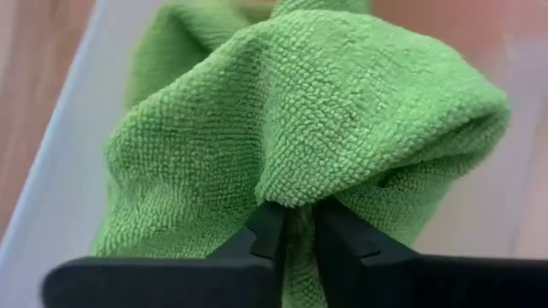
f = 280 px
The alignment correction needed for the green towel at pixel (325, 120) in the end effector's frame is 0.1 inches to the right and 1.5 inches up.
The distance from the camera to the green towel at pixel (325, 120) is 2.9 inches.
